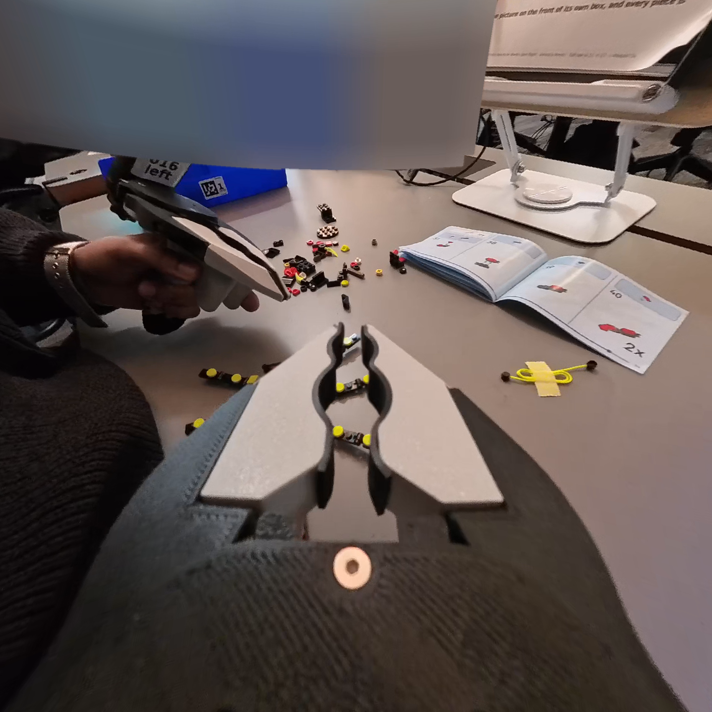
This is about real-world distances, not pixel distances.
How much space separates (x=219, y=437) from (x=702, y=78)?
419 mm

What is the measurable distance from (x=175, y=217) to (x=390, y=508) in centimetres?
26.0

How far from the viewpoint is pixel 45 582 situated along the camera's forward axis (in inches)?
5.52

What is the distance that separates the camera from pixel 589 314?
0.911 feet

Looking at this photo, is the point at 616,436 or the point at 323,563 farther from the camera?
the point at 616,436

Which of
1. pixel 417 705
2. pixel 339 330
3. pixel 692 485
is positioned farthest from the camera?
pixel 692 485

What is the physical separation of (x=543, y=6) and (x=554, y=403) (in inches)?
15.06

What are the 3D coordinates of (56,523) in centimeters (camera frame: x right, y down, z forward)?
(-14.7, 8.2, 15.1)

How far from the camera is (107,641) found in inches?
1.68

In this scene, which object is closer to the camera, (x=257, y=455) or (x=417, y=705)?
(x=417, y=705)

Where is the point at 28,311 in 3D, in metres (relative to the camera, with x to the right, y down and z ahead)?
(-0.315, -0.044, 0.295)

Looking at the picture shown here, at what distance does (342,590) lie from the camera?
1.88 inches

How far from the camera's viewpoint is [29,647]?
0.132 metres

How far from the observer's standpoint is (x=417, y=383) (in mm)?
96

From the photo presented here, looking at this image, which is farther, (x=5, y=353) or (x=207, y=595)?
(x=5, y=353)

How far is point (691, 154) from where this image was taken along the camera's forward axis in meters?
1.692

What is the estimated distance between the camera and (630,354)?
252 mm

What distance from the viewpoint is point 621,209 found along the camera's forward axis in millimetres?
404

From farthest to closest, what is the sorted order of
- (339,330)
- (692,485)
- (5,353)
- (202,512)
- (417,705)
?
(5,353), (692,485), (339,330), (202,512), (417,705)

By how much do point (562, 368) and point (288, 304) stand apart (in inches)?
10.51

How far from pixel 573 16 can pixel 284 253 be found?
37.0 cm

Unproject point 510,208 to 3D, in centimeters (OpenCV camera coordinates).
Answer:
(21.6, -20.8, 43.4)

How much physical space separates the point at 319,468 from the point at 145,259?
0.265 metres
